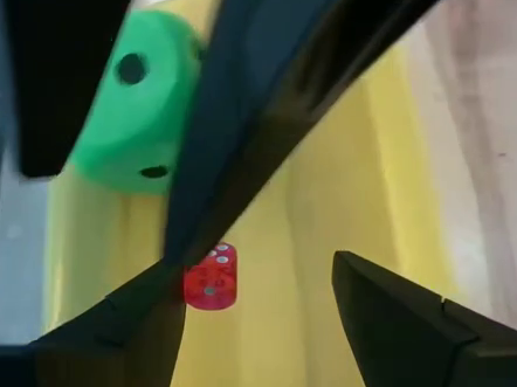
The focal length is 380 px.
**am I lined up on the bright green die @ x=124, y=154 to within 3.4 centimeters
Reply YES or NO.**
NO

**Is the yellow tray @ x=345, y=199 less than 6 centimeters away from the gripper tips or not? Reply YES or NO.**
NO

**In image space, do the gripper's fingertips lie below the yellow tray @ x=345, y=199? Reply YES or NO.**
YES

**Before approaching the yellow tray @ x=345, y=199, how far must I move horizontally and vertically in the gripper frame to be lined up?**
5.9 centimeters right, 2.1 centimeters down

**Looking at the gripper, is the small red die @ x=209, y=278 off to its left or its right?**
Left

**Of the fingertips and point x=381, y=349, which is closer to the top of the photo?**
The fingertips

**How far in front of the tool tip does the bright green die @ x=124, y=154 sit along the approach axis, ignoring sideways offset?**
Approximately 9.1 centimeters

